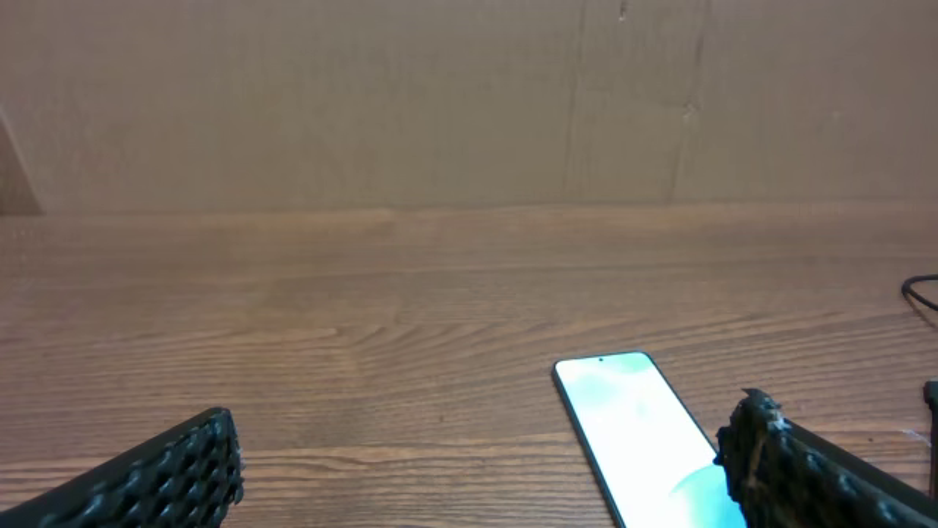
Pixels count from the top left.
The side of the gripper that the phone is on is the right.
Depth-wise, along the approach, the phone lies in front of the fingers by 139 mm.
